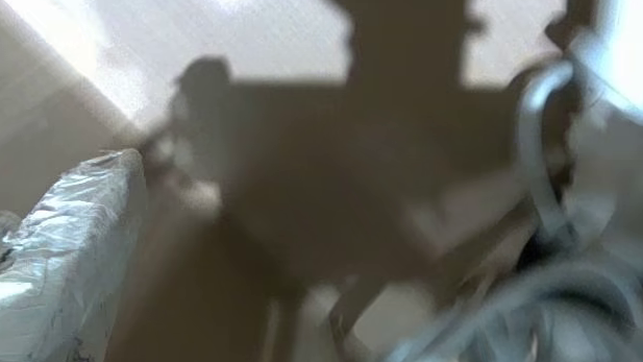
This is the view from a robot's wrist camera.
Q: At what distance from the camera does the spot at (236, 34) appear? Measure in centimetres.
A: 18.6 cm
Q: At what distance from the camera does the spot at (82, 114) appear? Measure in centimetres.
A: 20.3 cm
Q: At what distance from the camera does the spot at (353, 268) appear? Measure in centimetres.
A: 22.2 cm
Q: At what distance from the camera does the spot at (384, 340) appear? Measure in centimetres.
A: 23.7 cm
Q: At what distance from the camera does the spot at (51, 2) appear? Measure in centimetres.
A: 18.9 cm
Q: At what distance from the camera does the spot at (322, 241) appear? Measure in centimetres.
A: 21.8 cm
